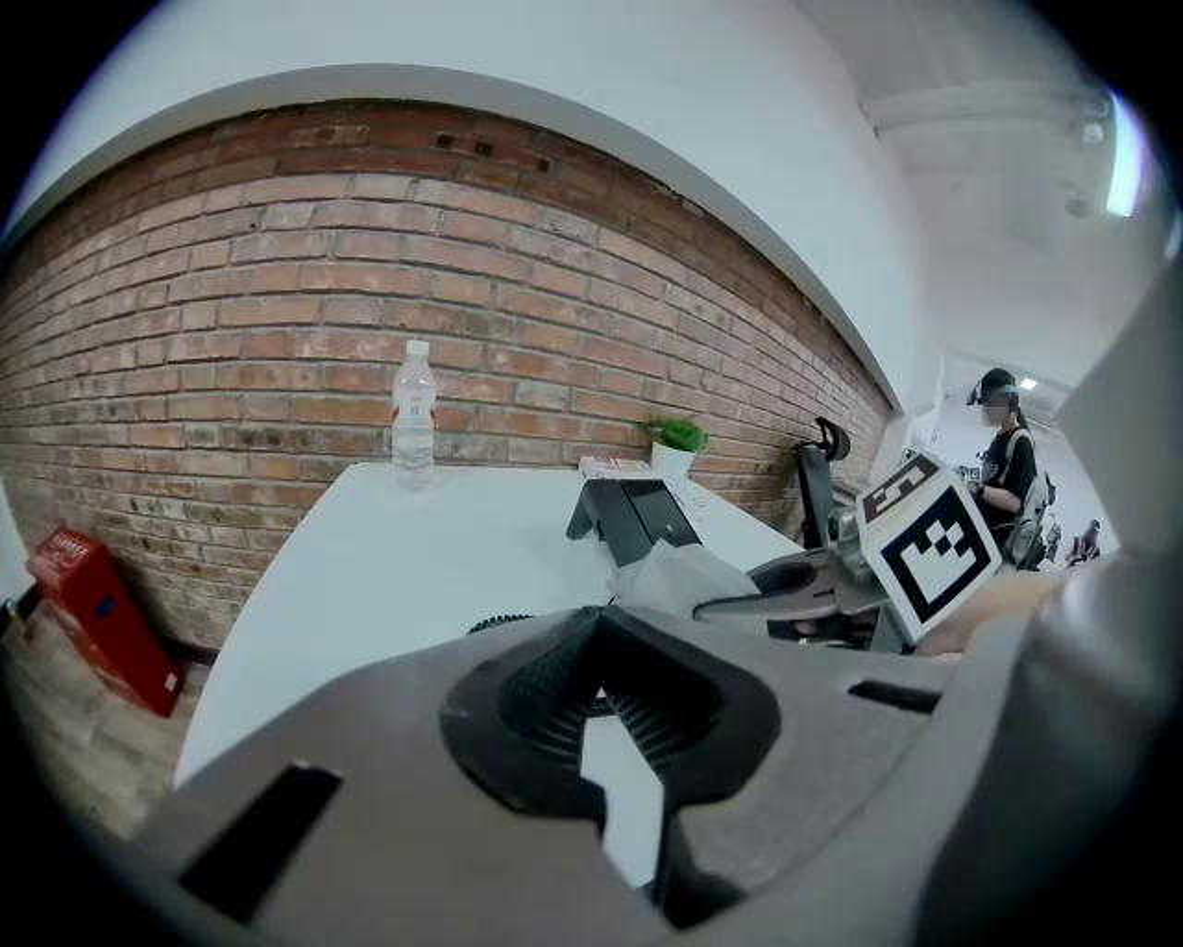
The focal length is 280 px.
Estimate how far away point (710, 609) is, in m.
0.182
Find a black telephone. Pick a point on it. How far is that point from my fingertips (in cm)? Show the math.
Where the fingertips would meet: at (613, 601), depth ~ 11.0 cm
Black telephone: at (631, 515), depth ~ 30.6 cm
Forward = object depth - fingertip depth = 30.6 - 11.0 = 19.6 cm
Right of the fingertips ~ 3.3 cm
Down from the fingertips ~ -0.6 cm
Straight-line distance = sqrt(forward**2 + right**2 + down**2) = sqrt(19.6**2 + 3.3**2 + (-0.6)**2) = 19.9 cm
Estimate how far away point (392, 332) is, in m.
0.400
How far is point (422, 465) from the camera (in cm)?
39.2
